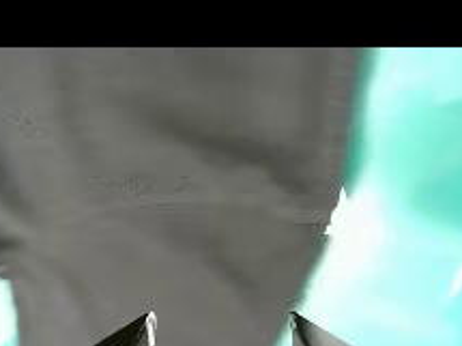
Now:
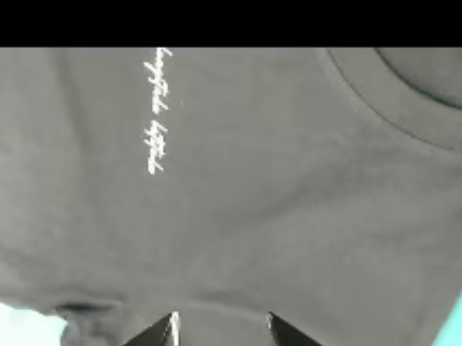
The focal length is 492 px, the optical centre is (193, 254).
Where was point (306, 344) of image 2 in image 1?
on the gripper
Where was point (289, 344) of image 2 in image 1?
on the gripper
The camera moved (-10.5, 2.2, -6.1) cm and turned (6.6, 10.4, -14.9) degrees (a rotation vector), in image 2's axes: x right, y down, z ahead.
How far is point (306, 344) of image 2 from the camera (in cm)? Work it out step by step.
In image 1: it moves with the camera, so can't triangulate
Depth by eye ≈ 14.0 cm
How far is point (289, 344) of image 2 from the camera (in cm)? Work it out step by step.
In image 1: it moves with the camera, so can't triangulate
Depth by eye ≈ 14.4 cm
